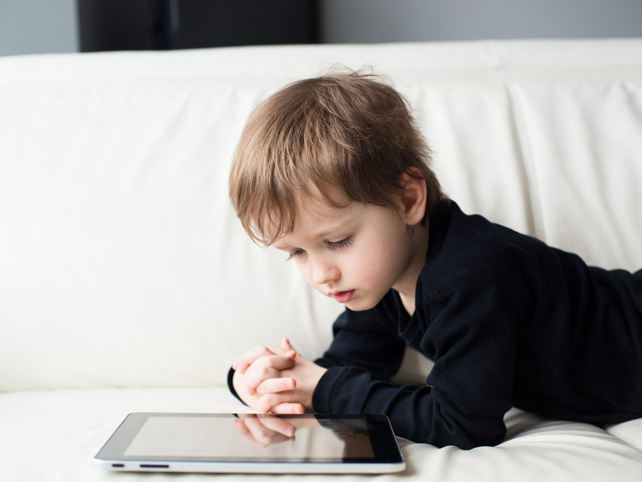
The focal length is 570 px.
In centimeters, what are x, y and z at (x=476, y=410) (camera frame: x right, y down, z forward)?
(17, 19, 63)

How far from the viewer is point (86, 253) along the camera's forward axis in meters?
0.89

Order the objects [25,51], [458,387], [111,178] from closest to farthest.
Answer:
[458,387] → [111,178] → [25,51]

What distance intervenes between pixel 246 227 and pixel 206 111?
341 millimetres

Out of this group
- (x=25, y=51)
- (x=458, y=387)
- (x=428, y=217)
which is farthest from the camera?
(x=25, y=51)

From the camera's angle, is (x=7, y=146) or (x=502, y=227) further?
(x=7, y=146)

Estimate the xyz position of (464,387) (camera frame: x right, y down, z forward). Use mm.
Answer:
(160, 163, 632)

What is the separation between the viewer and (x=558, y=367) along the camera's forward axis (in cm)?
73

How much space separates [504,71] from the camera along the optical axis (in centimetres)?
100

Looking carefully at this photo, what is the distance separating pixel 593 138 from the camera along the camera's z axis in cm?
94

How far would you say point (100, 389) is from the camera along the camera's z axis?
2.97ft

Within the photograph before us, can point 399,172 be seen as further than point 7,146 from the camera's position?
No

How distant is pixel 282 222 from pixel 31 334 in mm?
493

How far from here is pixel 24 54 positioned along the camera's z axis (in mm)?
1528

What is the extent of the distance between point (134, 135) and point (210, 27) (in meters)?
0.88

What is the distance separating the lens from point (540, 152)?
0.93 m

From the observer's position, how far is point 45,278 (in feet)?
2.88

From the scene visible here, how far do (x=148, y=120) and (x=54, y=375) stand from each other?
43cm

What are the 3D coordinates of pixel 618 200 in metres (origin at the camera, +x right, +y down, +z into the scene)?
(0.48, -0.07, 0.91)

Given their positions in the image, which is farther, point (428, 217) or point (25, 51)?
point (25, 51)

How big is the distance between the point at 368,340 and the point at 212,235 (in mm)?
293

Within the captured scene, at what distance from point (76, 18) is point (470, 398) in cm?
141

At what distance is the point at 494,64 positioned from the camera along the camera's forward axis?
1.01 metres
